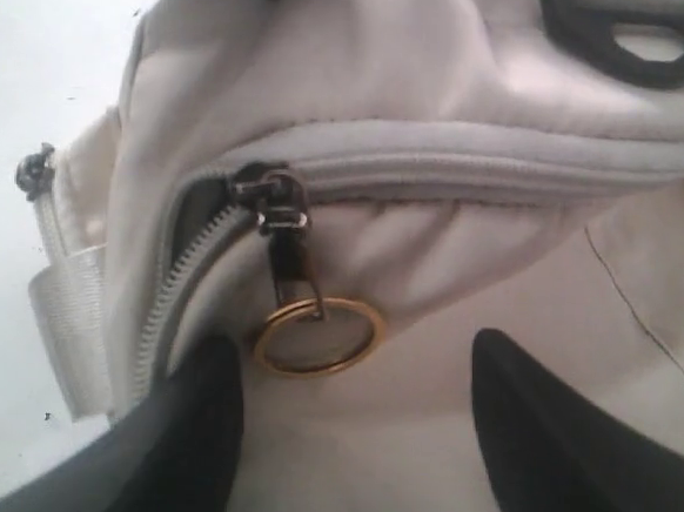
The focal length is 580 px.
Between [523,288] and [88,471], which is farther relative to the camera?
[523,288]

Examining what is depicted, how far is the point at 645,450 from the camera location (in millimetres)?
75

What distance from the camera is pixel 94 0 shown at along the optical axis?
32.0cm

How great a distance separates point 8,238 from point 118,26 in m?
0.128

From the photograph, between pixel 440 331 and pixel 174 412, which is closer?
pixel 174 412

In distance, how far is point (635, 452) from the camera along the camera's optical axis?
7.4cm

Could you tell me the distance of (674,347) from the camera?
28.9cm

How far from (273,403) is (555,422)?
178 millimetres

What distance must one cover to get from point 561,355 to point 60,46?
30.7cm

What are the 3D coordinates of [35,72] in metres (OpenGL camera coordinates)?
(-0.165, 0.099, -0.311)

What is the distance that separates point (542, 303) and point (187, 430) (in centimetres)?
23.9

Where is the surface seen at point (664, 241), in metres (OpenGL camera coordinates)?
(0.167, 0.008, -0.302)

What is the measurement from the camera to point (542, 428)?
0.083 metres

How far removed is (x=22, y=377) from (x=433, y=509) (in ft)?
0.645

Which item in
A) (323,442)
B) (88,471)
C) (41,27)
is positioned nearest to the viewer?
(88,471)

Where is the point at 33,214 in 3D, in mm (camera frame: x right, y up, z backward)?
(-156, 21, -295)

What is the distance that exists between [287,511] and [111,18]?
0.269 metres

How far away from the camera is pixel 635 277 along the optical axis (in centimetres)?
29.7

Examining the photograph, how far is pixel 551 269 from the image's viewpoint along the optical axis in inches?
11.63

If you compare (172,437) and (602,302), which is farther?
(602,302)

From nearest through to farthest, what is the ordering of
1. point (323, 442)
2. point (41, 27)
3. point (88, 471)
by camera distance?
1. point (88, 471)
2. point (323, 442)
3. point (41, 27)

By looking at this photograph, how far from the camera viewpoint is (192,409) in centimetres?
9.5

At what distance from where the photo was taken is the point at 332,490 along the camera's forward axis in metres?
0.245
